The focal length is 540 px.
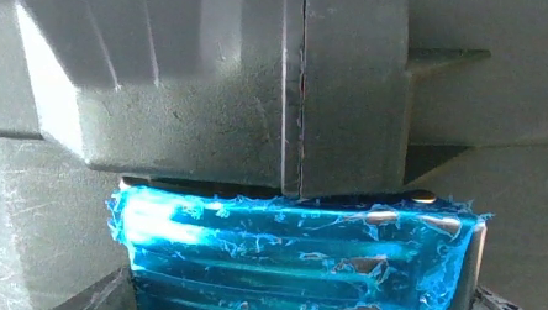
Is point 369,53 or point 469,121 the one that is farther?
point 469,121

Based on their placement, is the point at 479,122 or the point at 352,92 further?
the point at 479,122

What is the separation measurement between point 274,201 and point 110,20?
53 millimetres

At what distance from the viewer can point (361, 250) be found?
11.5cm

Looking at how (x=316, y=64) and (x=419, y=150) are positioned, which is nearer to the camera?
(x=316, y=64)

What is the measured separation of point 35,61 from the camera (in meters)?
0.127

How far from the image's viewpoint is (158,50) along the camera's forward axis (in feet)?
0.378

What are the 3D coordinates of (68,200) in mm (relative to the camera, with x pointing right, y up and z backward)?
(-58, -13, -153)

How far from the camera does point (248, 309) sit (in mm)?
125

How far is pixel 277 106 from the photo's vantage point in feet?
0.358

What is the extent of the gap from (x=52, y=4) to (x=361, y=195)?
0.265 ft

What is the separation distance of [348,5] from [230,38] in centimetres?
2.4

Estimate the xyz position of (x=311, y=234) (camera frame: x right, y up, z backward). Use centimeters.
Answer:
(0.8, -1.7, -11.6)

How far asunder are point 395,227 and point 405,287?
1.4 centimetres

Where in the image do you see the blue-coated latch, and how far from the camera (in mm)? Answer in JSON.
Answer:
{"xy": [265, 246], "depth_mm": 119}

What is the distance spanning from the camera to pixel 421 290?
0.114m

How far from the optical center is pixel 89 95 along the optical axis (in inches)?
4.68

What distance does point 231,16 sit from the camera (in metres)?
0.109
